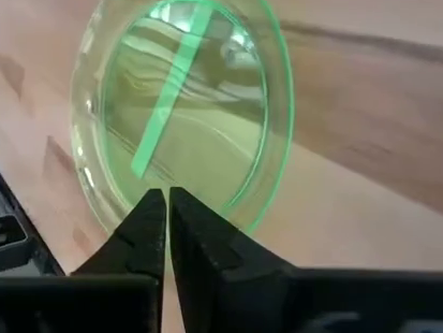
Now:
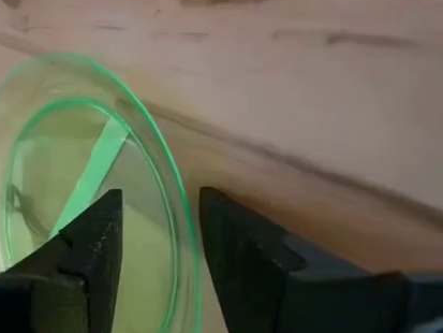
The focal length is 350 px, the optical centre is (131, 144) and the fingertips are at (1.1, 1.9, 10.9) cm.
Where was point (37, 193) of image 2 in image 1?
[125, 106]
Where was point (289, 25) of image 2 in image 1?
out of view
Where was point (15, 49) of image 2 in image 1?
out of view
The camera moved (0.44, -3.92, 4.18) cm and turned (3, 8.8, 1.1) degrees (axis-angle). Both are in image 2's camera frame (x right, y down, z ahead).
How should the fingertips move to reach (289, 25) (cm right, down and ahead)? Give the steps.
Same point in image 1: out of view, so can't triangulate
Depth by eye ≈ 9.6 cm
Right of the camera = (x - centre x) · depth / focal length = (289 - 131) · 9.6 / 350 = 4.3 cm
Down from the camera = (y - centre y) · depth / focal length = (25 - 144) · 9.6 / 350 = -3.3 cm
Offset = (right, down, depth) - fingertips = (4.3, -3.3, 9.6) - (1.1, 1.9, 10.9) = (3.2, -5.2, -1.3) cm
Between the fingers? no
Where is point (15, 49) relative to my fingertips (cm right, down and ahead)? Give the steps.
Same point in image 1: out of view, so can't triangulate
Depth by eye ≈ 19.1 cm
Right of the camera = (x - centre x) · depth / focal length = (15 - 131) · 19.1 / 350 = -6.3 cm
Down from the camera = (y - centre y) · depth / focal length = (49 - 144) · 19.1 / 350 = -5.2 cm
Offset = (right, down, depth) - fingertips = (-6.3, -5.2, 19.1) - (1.1, 1.9, 10.9) = (-7.4, -7.1, 8.2) cm
Between the fingers? no
